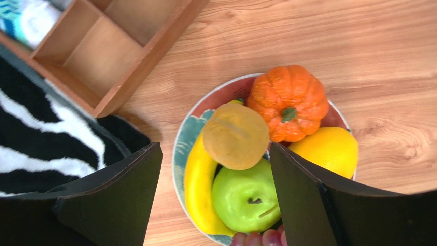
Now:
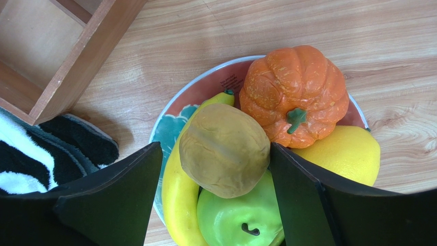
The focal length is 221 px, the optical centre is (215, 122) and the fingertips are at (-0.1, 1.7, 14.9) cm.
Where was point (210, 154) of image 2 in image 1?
[226, 132]
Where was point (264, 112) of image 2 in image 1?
[265, 110]
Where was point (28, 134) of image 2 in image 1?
[89, 126]
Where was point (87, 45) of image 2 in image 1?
[141, 62]
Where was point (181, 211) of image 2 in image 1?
[199, 191]
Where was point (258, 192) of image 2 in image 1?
[261, 172]
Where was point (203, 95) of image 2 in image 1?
[220, 102]
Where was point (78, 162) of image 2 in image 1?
[122, 150]
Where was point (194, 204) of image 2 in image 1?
[210, 186]
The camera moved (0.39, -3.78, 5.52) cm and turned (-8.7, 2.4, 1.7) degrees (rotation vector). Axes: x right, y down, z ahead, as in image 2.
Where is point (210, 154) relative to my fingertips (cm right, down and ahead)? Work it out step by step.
In image 1: (226, 132)
Lens distortion: small
With the camera's turn undone = (226, 132) rotated by (8.7, -2.4, -1.7) degrees = (217, 98)
Parallax in y = 98 − 154 = -56 px
Pixels from centre = 98 − 122 = -24 px
Depth = (focal length × move down − pixels from centre × move ahead) / parallax = (221 × (-3.78) − (-24) × 5.52) / (-56) = (-835.38 − (-132.48)) / (-56) = -702.9 / (-56) = 12.6 cm
Right of the camera = (x − centre x) × depth / focal length = (210 − 215) × 12.6 / 221 = -0.3 cm
Down from the camera = (y − centre y) × depth / focal length = (154 − 122) × 12.6 / 221 = 1.8 cm
From the fingertips = (right, down, depth) − fingertips = (-0.3, 1.8, 12.6) − (-0.1, 1.7, 14.9) = (-0.2, 0.1, -2.3) cm
Between the fingers? maybe
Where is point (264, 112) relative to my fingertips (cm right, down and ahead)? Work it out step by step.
In image 1: (265, 110)
Lens distortion: small
With the camera's turn undone = (265, 110) rotated by (8.7, -2.4, -1.7) degrees = (255, 75)
Parallax in y = 75 − 112 = -37 px
Pixels from centre = 75 − 122 = -47 px
Depth = (focal length × move down − pixels from centre × move ahead) / parallax = (221 × (-3.78) − (-47) × 5.52) / (-37) = (-835.38 − (-259.44)) / (-37) = -575.94 / (-37) = 15.6 cm
Right of the camera = (x − centre x) × depth / focal length = (264 − 215) × 15.6 / 221 = 3.5 cm
Down from the camera = (y − centre y) × depth / focal length = (112 − 122) × 15.6 / 221 = -0.7 cm
From the fingertips = (right, down, depth) − fingertips = (3.5, -0.7, 15.6) − (-0.1, 1.7, 14.9) = (3.6, -2.4, 0.7) cm
Between the fingers? no
